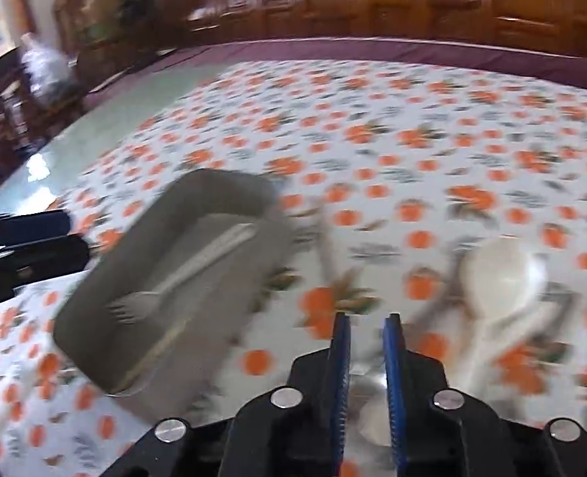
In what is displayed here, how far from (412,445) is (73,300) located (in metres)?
0.284

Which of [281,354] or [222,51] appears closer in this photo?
[281,354]

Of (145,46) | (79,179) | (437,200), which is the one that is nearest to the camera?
(437,200)

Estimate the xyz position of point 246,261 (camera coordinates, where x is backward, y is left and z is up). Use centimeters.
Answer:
(-26.5, 3.3, -1.6)

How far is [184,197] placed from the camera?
354mm

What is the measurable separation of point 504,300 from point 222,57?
1409 millimetres

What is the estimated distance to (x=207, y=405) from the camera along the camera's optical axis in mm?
233

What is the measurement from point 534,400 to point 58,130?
2.011m

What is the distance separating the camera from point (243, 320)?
275 millimetres

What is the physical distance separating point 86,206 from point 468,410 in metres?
0.532

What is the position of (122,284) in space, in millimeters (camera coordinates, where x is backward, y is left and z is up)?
(-308, 154, -40)

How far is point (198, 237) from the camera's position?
359mm

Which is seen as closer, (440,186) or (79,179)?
(440,186)

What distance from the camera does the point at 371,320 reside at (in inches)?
9.94

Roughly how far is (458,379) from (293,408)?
0.170 m

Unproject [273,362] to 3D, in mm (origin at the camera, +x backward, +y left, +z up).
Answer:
(-247, 16, -84)

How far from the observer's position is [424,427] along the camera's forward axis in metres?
0.070

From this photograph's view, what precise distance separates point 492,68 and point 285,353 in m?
0.936

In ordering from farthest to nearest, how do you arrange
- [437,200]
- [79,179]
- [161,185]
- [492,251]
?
[79,179], [161,185], [437,200], [492,251]

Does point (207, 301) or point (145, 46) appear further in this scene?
point (145, 46)

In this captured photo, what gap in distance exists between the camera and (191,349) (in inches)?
8.91

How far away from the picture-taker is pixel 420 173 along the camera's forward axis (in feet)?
1.177

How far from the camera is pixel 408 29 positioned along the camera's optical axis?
3.640 ft
